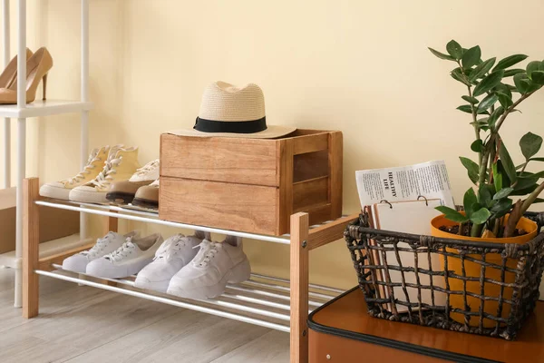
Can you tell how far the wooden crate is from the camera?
2.40 m.

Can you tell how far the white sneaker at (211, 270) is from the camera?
2.54 m.

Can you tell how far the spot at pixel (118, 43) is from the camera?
3.07 m.

